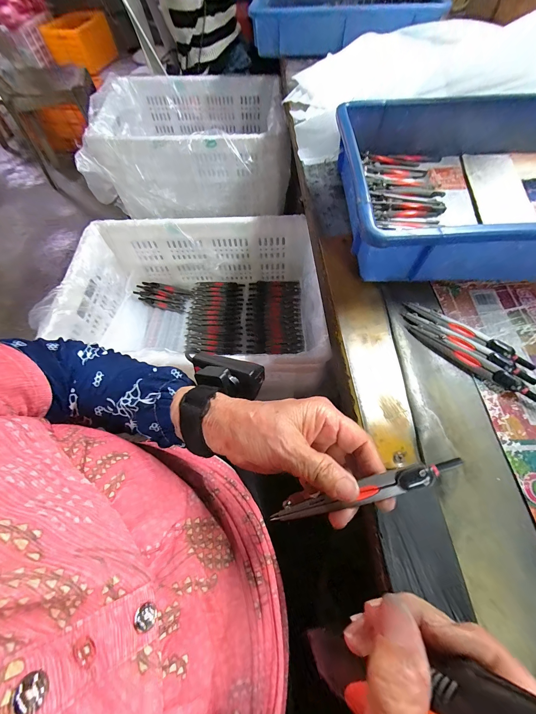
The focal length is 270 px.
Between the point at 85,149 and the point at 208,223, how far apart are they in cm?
40.1

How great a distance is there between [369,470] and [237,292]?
58.7 centimetres

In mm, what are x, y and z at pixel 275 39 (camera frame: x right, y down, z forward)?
(17, -751, 640)

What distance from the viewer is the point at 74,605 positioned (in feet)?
0.45

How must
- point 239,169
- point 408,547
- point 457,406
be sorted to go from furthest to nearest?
point 239,169 → point 457,406 → point 408,547

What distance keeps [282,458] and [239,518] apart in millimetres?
140

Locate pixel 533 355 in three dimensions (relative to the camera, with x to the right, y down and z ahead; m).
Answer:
(0.266, -0.002, 0.271)

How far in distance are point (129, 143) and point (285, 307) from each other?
533mm

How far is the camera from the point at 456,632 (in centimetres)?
11.5

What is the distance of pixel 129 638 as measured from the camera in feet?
0.47

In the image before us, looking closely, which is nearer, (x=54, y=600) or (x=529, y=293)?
(x=54, y=600)

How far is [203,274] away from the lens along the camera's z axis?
2.321ft

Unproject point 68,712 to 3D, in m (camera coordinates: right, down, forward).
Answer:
(-0.081, 0.145, 0.110)

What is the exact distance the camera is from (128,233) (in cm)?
58.7

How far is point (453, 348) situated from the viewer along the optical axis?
27.0 cm

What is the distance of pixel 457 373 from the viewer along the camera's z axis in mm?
265

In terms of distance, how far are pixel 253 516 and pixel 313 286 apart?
0.37m

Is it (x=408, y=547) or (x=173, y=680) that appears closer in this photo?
(x=173, y=680)

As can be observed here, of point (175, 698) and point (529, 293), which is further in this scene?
point (529, 293)

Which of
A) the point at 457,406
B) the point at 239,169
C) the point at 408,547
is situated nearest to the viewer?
the point at 408,547

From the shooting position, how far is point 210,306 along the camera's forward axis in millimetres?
683

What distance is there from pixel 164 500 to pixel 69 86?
1.71m

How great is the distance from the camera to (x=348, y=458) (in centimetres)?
20.7
